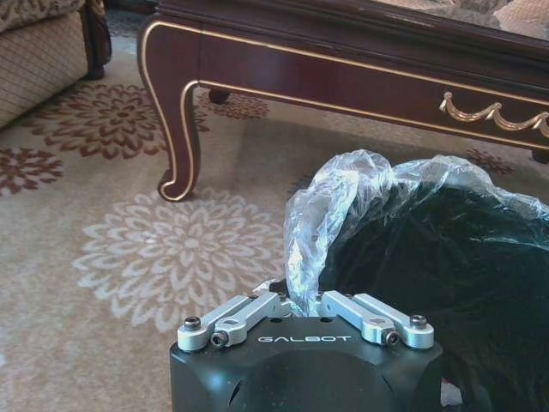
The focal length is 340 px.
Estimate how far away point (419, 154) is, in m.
1.382
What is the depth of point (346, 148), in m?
1.309
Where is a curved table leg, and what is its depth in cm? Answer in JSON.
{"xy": [168, 72], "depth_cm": 67.4}
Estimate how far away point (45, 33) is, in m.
1.004
